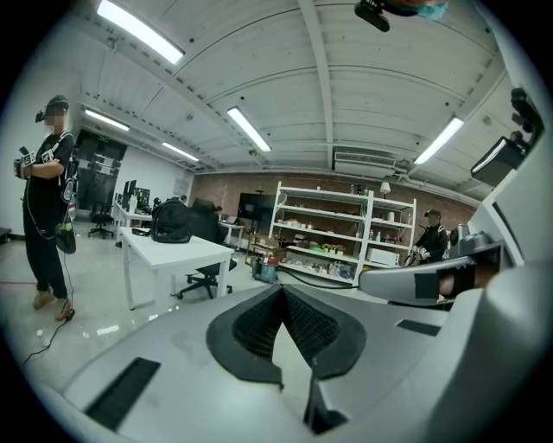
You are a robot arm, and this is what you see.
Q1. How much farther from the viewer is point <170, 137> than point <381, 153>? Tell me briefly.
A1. Roughly 0.52 metres.

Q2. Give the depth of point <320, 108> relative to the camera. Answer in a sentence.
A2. I'd estimate 1.63 metres.

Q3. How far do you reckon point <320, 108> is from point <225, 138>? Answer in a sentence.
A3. I get 2.34 metres.

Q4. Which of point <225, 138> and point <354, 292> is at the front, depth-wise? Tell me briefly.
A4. Point <354, 292>, I think.

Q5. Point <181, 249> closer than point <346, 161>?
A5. yes

